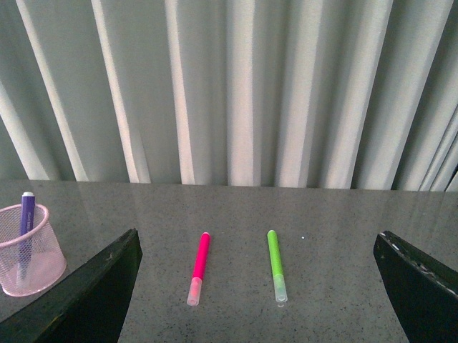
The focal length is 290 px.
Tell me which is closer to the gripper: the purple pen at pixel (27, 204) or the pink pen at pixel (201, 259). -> The pink pen is the nearer one.
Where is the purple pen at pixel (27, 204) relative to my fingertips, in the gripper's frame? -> You'd move 0.294 m left, 0.166 m down and 0.248 m forward.
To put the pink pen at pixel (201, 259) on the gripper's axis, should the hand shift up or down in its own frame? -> To aim directly at the pink pen at pixel (201, 259), the end effector must shift, in its own frame, down.
